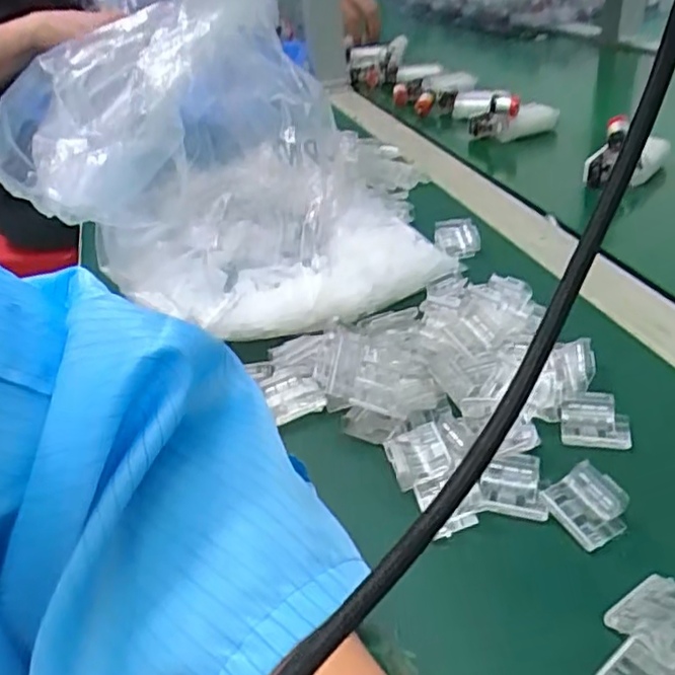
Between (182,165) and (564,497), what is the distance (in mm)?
236

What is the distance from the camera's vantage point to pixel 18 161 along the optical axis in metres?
0.319

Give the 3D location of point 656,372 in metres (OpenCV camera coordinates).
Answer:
(0.161, 0.018, 0.344)

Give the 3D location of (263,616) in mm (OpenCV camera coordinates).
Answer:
(-19, 71, 172)

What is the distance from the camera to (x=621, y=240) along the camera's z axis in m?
1.111

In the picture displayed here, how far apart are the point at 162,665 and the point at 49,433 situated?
0.232 feet

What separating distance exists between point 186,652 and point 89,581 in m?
0.038

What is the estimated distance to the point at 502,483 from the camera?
283 mm

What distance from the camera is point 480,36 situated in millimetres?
1213

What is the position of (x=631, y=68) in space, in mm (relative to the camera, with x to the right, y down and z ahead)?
(423, -387, 977)

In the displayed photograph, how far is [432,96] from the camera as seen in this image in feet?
2.463

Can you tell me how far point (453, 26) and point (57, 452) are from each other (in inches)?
48.51

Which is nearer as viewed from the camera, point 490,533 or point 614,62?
point 490,533

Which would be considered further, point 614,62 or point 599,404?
point 614,62

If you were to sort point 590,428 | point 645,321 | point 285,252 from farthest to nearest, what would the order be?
point 285,252, point 645,321, point 590,428

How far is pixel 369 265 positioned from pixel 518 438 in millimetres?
154

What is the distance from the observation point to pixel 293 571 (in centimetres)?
18.2

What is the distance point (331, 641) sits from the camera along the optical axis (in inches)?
5.52

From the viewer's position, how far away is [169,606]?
0.608 ft

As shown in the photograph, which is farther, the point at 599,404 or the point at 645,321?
the point at 645,321

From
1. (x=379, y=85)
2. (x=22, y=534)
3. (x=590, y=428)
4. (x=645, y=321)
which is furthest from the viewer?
(x=379, y=85)

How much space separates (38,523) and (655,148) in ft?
1.783

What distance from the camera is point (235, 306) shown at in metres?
0.385
